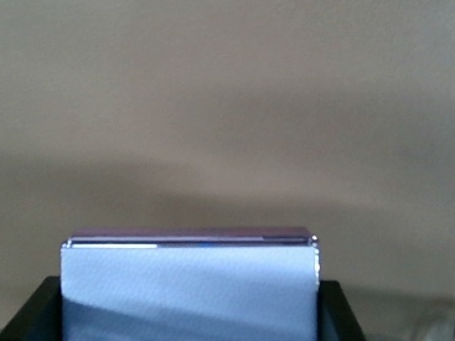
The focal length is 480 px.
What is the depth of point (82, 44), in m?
0.205
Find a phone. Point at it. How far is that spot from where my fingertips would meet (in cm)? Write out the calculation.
Where the fingertips would meet: pixel (197, 296), depth ≈ 16.4 cm
Phone: pixel (191, 324), depth ≈ 13.5 cm
Forward = object depth - fingertip depth = 13.5 - 16.4 = -2.9 cm
Right of the fingertips ≈ 0.0 cm
Down from the fingertips ≈ -0.3 cm
Distance = sqrt(forward^2 + right^2 + down^2) = sqrt((-2.9)^2 + 0.0^2 + (-0.3)^2) = 2.9 cm
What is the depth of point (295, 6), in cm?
20.4
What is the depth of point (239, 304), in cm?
13.5
